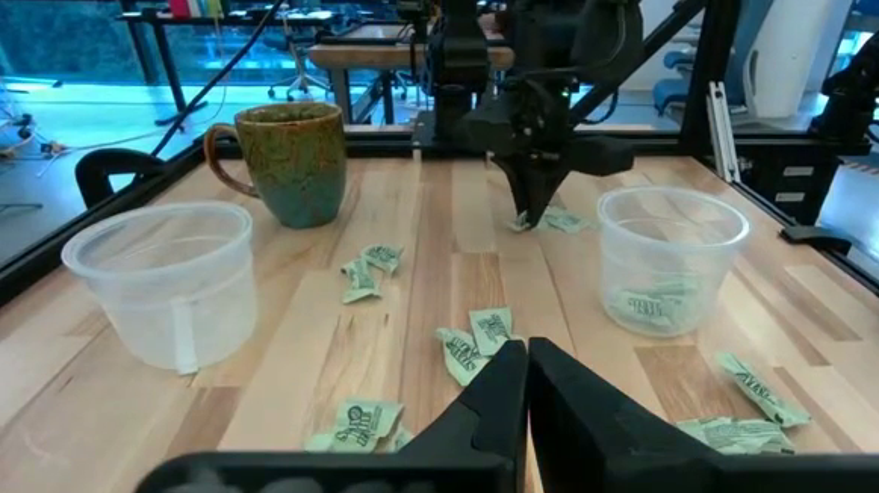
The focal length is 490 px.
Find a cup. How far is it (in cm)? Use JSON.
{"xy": [289, 133], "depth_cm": 47.1}
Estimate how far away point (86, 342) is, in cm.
35.9
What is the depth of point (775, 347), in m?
0.371
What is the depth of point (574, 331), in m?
0.382
